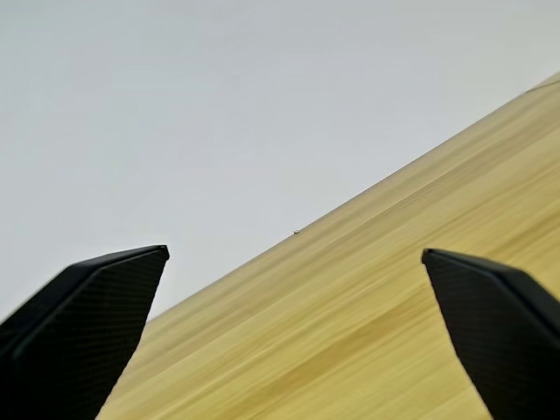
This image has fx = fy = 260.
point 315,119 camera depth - 27 in.
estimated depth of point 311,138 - 28 in.
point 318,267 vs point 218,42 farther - Point 218,42.
